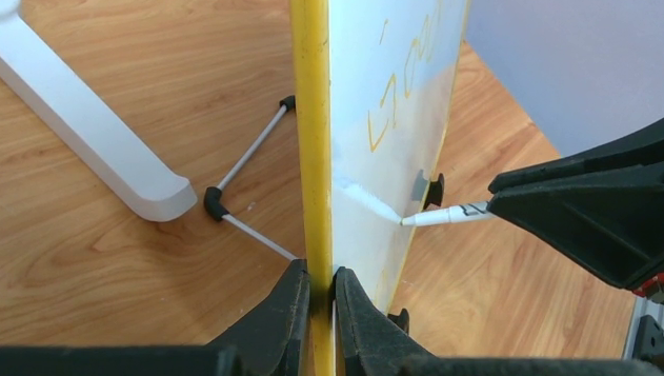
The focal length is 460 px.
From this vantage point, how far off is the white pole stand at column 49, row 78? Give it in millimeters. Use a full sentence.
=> The white pole stand at column 49, row 78 appears at a camera distance of 275 mm.
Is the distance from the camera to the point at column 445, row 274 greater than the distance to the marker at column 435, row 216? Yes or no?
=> yes
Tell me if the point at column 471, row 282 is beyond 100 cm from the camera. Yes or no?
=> no
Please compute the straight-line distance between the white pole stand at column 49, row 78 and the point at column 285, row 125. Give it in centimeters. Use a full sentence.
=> The actual distance between the white pole stand at column 49, row 78 and the point at column 285, row 125 is close to 18 cm.
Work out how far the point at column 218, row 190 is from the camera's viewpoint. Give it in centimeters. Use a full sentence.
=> From the lens, the point at column 218, row 190 is about 32 cm away.
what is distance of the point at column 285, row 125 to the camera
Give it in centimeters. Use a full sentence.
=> The point at column 285, row 125 is at a depth of 40 cm.
